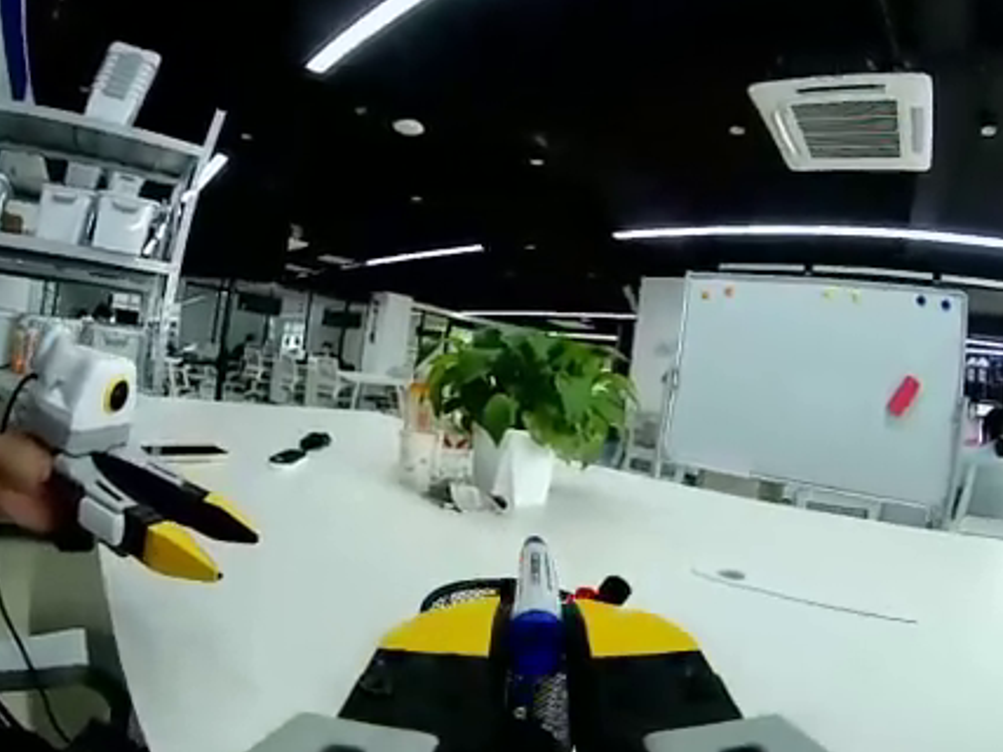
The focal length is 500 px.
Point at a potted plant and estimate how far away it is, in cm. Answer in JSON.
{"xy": [536, 398], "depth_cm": 75.5}
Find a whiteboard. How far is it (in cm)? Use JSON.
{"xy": [792, 367], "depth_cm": 126.0}
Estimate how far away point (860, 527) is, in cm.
80.3
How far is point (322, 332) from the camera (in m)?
5.828
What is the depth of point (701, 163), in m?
3.134
